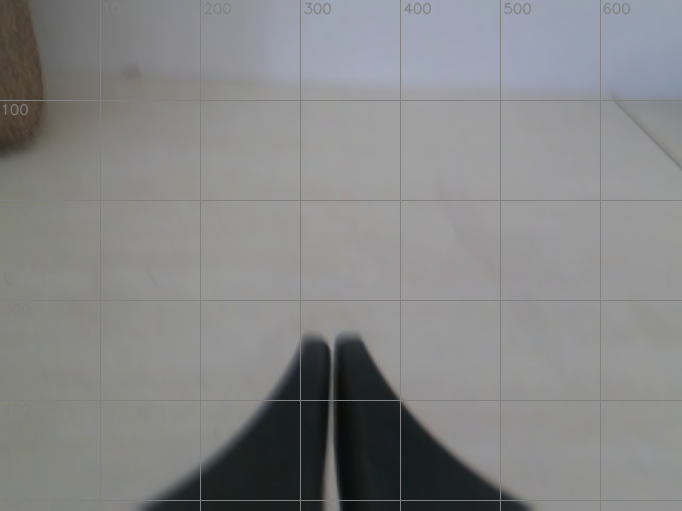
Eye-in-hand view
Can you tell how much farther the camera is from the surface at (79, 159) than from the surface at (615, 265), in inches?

Looks like 3.3 inches.

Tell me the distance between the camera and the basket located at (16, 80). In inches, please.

It's about 18.4 inches away.

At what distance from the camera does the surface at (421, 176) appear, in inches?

Maybe 19.0 inches.

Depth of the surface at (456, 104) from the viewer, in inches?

Depth: 24.1 inches.

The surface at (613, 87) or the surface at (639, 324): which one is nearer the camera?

The nearer one is the surface at (639, 324).

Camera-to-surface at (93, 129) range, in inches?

I'd estimate 20.7 inches.

